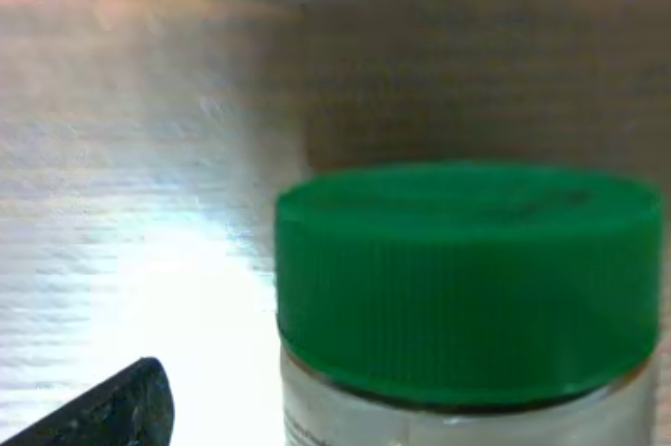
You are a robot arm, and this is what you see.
the jar up/down from approach axis (gripper frame) (cm; positive means up) ... 3.4
